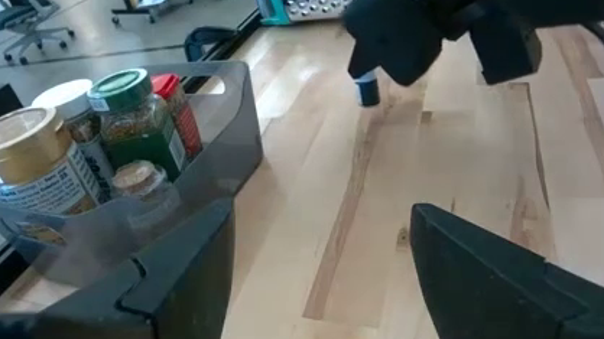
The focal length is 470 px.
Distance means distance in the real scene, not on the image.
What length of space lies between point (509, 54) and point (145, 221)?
262 millimetres

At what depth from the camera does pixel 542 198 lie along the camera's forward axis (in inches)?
11.95

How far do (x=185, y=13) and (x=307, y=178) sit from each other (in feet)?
13.44

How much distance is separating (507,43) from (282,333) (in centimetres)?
23.6

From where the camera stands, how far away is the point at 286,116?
0.46m

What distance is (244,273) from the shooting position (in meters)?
0.31

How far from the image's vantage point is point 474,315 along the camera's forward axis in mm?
81

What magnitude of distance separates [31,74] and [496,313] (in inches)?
167.86

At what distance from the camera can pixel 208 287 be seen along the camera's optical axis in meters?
0.08

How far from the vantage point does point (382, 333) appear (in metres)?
0.25

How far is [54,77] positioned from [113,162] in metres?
3.65

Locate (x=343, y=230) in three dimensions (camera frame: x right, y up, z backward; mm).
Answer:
(27, -40, -319)

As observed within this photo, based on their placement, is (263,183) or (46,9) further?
(46,9)

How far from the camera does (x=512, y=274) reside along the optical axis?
2.86 inches

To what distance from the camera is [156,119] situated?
0.33 metres

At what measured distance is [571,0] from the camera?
8.44 inches

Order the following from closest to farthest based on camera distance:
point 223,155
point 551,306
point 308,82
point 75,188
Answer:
point 551,306
point 75,188
point 223,155
point 308,82

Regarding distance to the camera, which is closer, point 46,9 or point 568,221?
point 568,221

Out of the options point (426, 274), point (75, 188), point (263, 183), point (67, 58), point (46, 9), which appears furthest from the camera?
point (46, 9)

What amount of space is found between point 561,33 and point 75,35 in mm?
4703

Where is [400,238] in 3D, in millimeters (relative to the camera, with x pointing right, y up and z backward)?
(62, -43, -302)

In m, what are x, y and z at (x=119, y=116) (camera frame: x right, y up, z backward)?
(-0.127, 0.037, -0.317)

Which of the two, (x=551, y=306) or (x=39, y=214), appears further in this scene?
(x=39, y=214)
